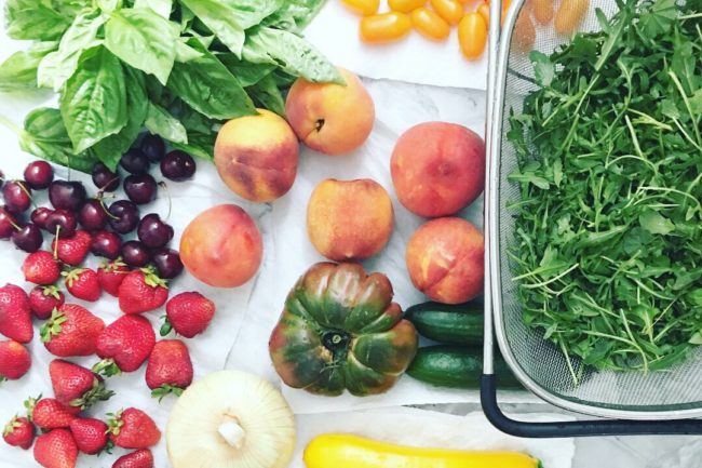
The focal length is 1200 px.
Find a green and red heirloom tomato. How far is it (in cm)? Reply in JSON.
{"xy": [341, 333], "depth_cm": 86.7}
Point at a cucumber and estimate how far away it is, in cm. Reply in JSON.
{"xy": [458, 368], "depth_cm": 88.1}
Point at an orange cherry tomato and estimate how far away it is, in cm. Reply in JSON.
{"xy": [385, 27], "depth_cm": 90.1}
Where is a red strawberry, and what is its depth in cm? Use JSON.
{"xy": [71, 331], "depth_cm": 90.6}
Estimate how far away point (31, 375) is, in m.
0.930
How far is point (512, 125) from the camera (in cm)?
82.4
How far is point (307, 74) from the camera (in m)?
0.859
